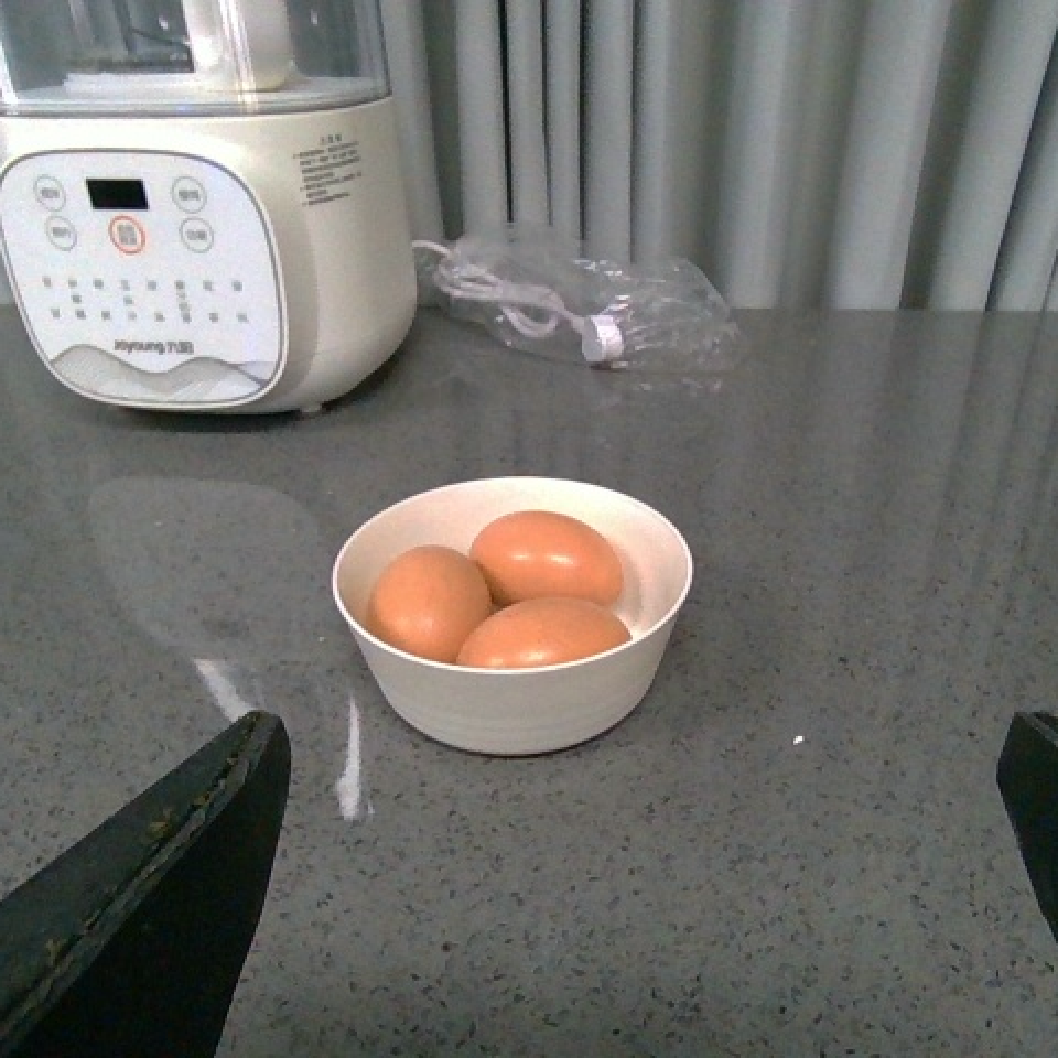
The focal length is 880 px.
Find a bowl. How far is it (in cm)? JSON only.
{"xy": [483, 710], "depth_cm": 25.8}
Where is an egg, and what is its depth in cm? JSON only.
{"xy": [534, 633], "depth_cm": 26.5}
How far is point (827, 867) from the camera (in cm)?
24.3
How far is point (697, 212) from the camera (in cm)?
71.9
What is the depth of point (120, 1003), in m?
0.069
